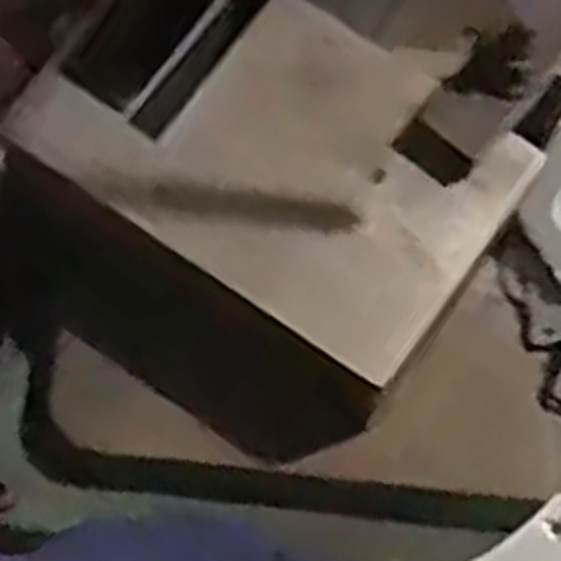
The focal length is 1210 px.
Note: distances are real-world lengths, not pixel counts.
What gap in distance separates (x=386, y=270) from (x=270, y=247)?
0.150 feet

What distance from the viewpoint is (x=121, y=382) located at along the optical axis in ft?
1.715

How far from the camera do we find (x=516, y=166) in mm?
477

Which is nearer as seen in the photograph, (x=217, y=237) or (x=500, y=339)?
(x=217, y=237)

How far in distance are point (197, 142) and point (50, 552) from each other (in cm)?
17.6

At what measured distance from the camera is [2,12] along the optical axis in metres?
0.498

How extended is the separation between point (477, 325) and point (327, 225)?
0.099 m

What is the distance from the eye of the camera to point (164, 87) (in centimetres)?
49.9

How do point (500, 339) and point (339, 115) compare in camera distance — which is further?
point (500, 339)

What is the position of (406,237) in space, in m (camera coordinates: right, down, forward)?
(0.049, -0.017, 0.470)

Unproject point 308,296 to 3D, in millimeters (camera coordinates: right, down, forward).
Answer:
(11, 6, 468)

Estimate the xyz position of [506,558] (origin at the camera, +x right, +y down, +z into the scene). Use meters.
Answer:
(0.073, 0.089, 0.384)

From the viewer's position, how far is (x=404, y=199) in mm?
474

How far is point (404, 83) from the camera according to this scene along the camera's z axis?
1.601 ft

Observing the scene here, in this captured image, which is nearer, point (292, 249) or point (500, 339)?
point (292, 249)

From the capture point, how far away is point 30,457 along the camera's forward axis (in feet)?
1.762

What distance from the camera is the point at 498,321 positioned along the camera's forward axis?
0.533m

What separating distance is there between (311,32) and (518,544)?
0.722ft

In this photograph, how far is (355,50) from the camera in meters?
0.491

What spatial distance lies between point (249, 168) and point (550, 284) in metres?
0.148

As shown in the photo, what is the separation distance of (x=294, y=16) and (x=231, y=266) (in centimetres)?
10.4
